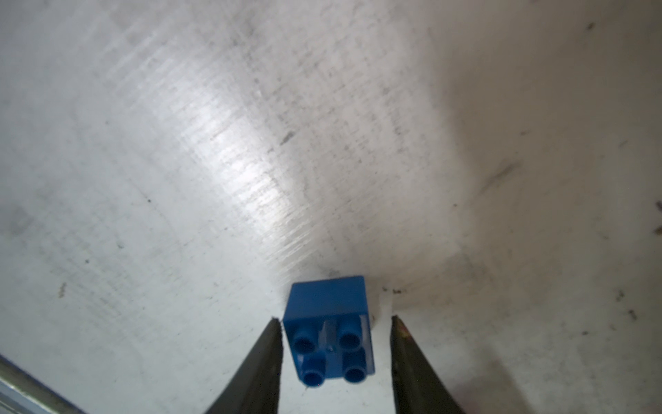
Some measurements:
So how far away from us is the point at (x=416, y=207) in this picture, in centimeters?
Roughly 9.1 centimeters from the viewpoint.
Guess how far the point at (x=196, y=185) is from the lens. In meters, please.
Its depth is about 0.086 meters.
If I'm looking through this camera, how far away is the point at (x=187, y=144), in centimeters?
Roughly 8.1 centimeters.
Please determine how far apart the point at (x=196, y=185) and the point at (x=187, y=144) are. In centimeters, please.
approx 1.4 centimeters
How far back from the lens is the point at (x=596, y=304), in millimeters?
Looks like 109 millimeters.
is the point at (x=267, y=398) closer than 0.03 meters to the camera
No.
